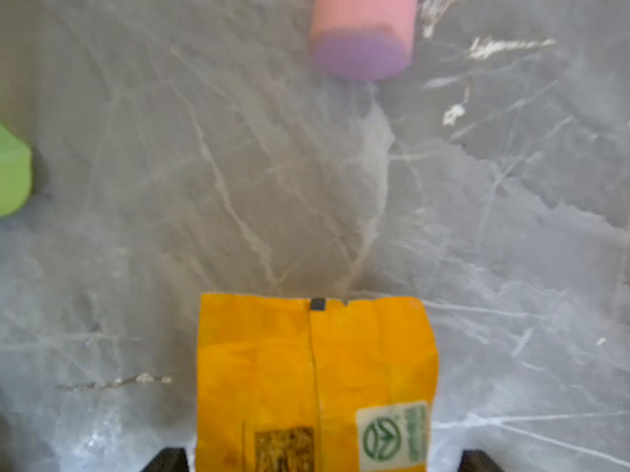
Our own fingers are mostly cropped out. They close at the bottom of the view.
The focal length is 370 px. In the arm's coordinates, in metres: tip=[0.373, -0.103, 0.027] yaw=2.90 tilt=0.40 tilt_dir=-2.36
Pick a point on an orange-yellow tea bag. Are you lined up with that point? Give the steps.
Orange-yellow tea bag: at (315, 373)
Spot straight below the gripper: (315, 471)
Offset right in the image ≈ -0.001 m
Offset up in the image ≈ 0.028 m
Image right, in the arm's axes = (cos(yaw), sin(yaw)) = (cos(2.90), sin(2.90)) = (-0.971, 0.239)
Image up, in the arm's axes = (-sin(yaw), cos(yaw)) = (-0.239, -0.971)
Move = offset right × image right + offset up × image up = -0.001 × (-0.971, 0.239) + 0.028 × (-0.239, -0.971) = (-0.006, -0.027) m
Goal = tip + move = (0.373, -0.103) + (-0.006, -0.027) = (0.367, -0.130) m
Length of the move = √((-0.006)² + (-0.027)²) = 0.028 m
Lined up (within 0.02 m)? 0.028 ≥ 0.02, so no
